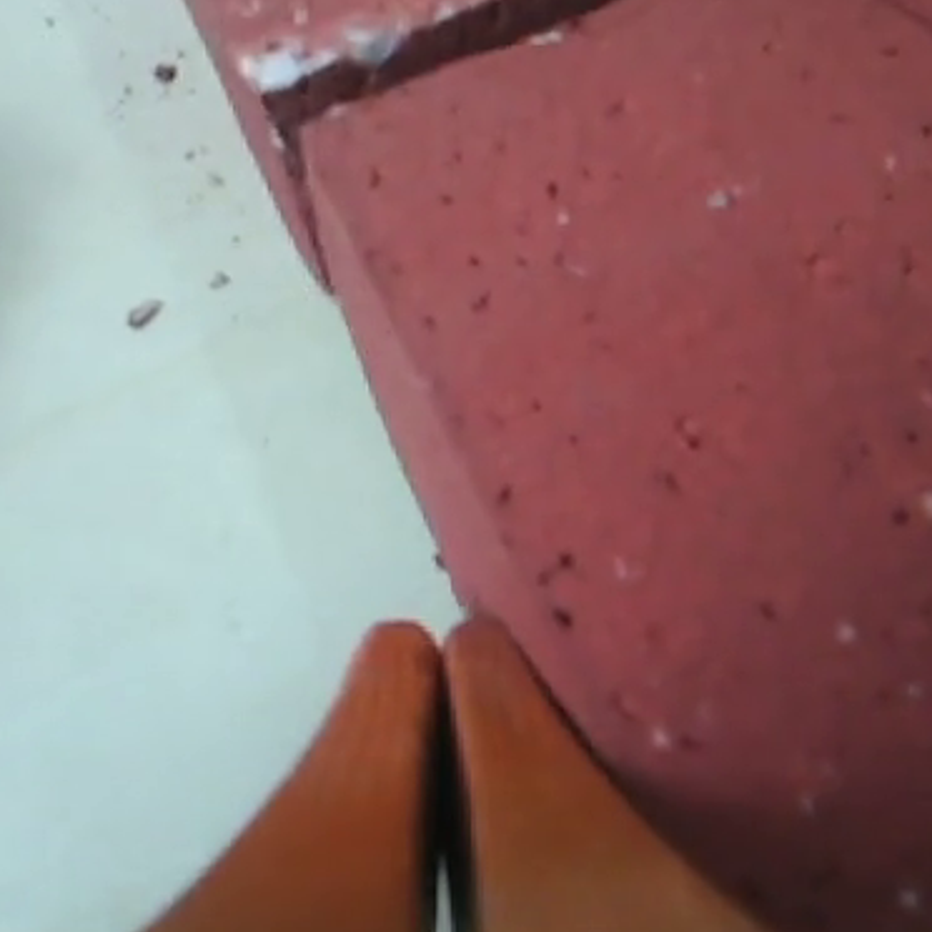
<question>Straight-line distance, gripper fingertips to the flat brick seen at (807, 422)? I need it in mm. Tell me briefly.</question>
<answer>The distance separating the flat brick seen at (807, 422) from the fingertips is 45mm.</answer>
